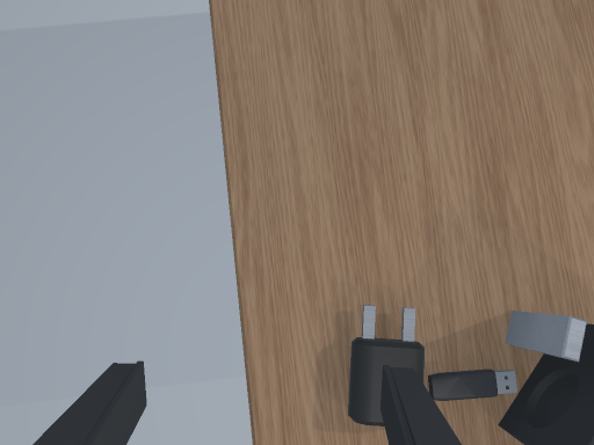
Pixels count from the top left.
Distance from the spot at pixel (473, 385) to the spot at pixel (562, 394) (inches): 1.7 inches
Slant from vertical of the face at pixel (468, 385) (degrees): 90°
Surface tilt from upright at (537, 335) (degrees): 0°
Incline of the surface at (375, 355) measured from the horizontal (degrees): 5°
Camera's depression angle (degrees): 82°
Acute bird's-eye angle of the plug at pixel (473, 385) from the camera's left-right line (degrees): 4°
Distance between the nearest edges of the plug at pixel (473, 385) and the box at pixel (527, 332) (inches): 0.5 inches
